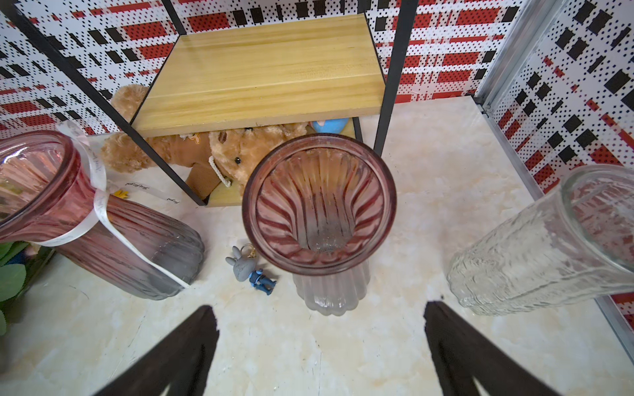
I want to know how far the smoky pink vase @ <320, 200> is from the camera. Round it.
Estimated at 20 centimetres.
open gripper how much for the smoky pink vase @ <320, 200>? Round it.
Just about 9 centimetres.
